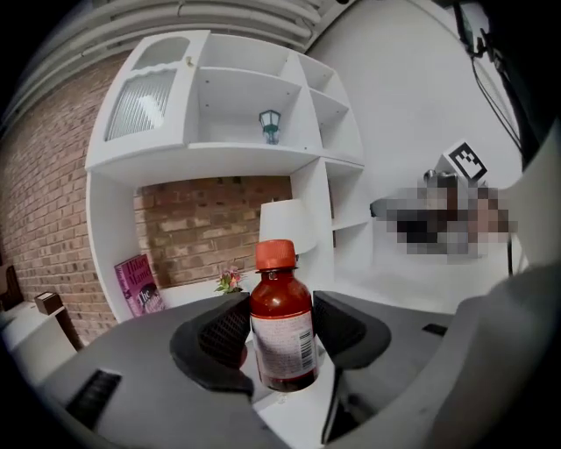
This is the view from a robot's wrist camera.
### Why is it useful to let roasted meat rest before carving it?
Resting helps the meat hold on to its juices when it is cut.

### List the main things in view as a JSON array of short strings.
["bottle with an orange cap", "black gripper fingers", "white shelving unit", "small lantern", "white lampshade", "flowers", "pink book or magazine", "brick wall", "black-and-white square marker"]

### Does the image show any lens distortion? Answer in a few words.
Yes, strong fisheye distortion.

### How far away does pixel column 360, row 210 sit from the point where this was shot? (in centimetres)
59.2 cm

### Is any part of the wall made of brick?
Yes, part of the wall is made of brick.

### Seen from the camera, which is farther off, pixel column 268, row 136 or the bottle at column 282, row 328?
Pixel column 268, row 136

